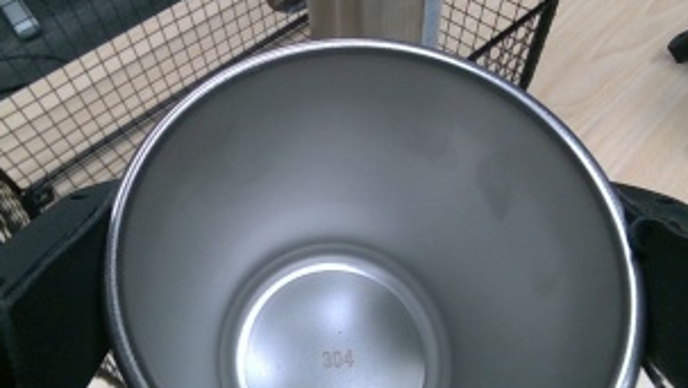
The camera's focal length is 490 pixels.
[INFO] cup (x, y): [373, 246]
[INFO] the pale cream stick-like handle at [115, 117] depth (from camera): Not in this picture
